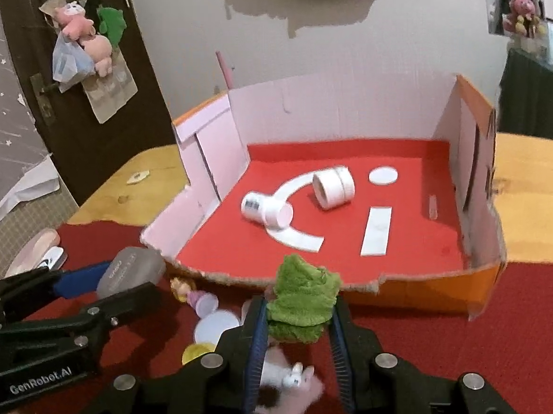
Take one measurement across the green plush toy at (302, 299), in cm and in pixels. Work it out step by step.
Physical size ≈ 3.3 cm
Endpoints: (289, 341), (313, 266)
Apparent size = √((313 - 289)² + (341 - 266)²) = 79 px
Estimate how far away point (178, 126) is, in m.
0.26
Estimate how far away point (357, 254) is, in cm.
23.0
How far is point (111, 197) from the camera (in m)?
0.46
